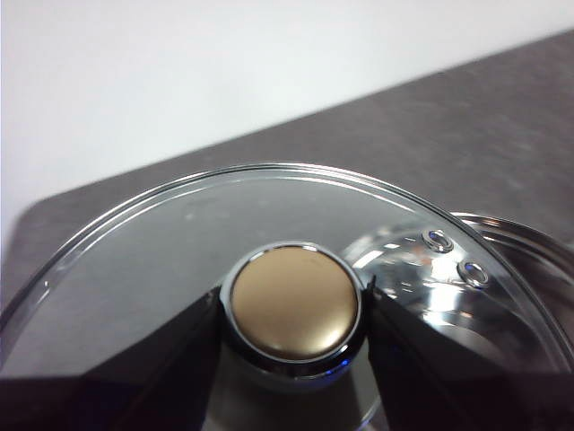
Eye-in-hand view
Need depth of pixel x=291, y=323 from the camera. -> 4.4 in
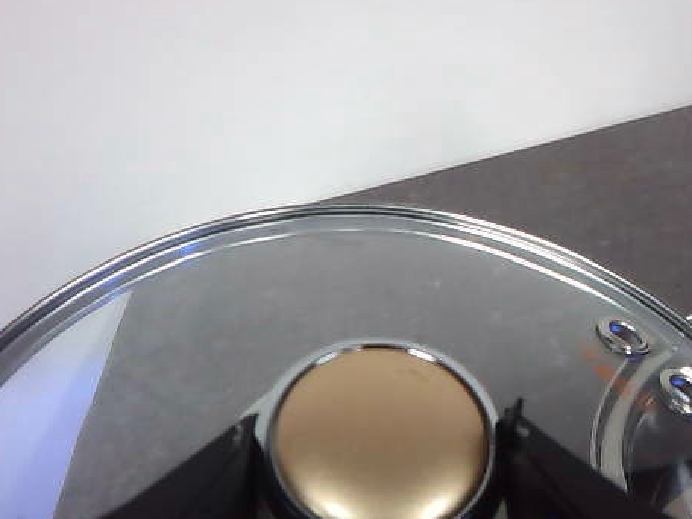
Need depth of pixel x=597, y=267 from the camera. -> 8.4 in
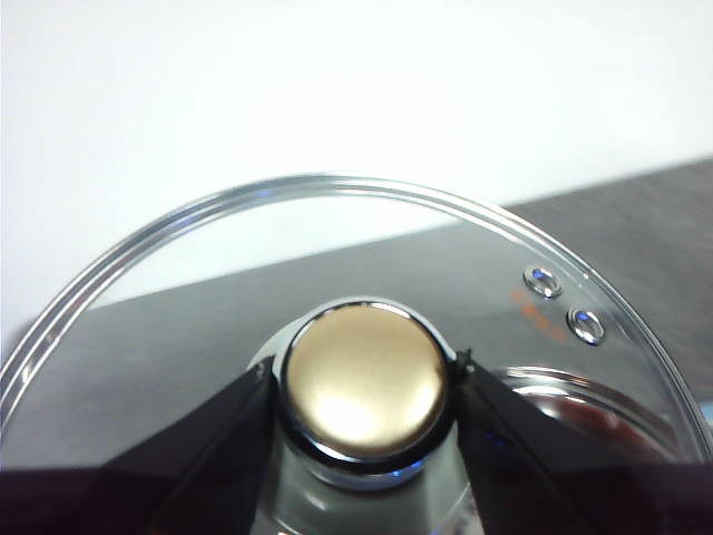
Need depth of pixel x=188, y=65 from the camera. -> 24.1 in
